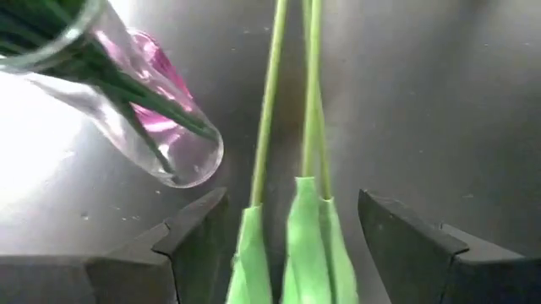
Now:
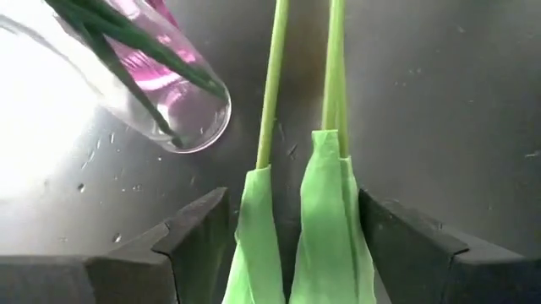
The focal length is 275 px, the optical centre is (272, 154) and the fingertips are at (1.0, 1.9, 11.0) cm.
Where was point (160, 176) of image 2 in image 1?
[158, 207]
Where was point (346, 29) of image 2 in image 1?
[323, 87]
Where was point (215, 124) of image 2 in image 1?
[209, 164]
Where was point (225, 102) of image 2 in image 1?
[217, 145]
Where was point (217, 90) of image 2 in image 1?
[211, 136]
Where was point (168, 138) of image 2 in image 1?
[168, 175]
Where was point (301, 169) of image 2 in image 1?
[285, 206]
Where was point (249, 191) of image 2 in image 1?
[245, 225]
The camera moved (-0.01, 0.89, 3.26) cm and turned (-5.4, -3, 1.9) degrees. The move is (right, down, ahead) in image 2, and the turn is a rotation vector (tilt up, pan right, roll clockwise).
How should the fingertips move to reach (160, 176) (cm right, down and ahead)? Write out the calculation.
Same point in image 1: (158, 207)
Lens distortion: small
With the camera's turn undone = (158, 207) rotated by (5.4, 3, -1.9) degrees = (177, 183)
Disparity in x = 177 - 160 = 17 px
Pixels from centre = 177 - 272 = -95 px
Depth = (focal length * move right - pixels from centre * move ahead) / disparity = (275 * (-0.01) - (-95) * 3.26) / 17 = (-2.75 - (-309.7)) / 17 = 306.95 / 17 = 18.1 cm
Right of the camera = (x - centre x) * depth / focal length = (160 - 272) * 18.1 / 275 = -7.4 cm
Down from the camera = (y - centre y) * depth / focal length = (176 - 154) * 18.1 / 275 = 1.4 cm
Offset = (right, down, depth) - fingertips = (-7.4, 1.4, 18.1) - (1.0, 1.9, 11.0) = (-8.4, -0.5, 7.1) cm
Between the fingers? no
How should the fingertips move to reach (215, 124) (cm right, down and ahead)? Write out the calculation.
Same point in image 1: (209, 164)
Lens distortion: small
With the camera's turn undone = (209, 164) rotated by (5.4, 3, -1.9) degrees = (224, 140)
Disparity in y = 140 - 124 = 16 px
Pixels from centre = 140 - 154 = -14 px
Depth = (focal length * move down - pixels from centre * move ahead) / disparity = (275 * 0.89 - (-14) * 3.26) / 16 = (244.75 - (-45.64)) / 16 = 290.39 / 16 = 18.1 cm
Right of the camera = (x - centre x) * depth / focal length = (215 - 272) * 18.1 / 275 = -3.8 cm
Down from the camera = (y - centre y) * depth / focal length = (124 - 154) * 18.1 / 275 = -2.0 cm
Offset = (right, down, depth) - fingertips = (-3.8, -2.0, 18.1) - (1.0, 1.9, 11.0) = (-4.8, -3.9, 7.1) cm
Between the fingers? no
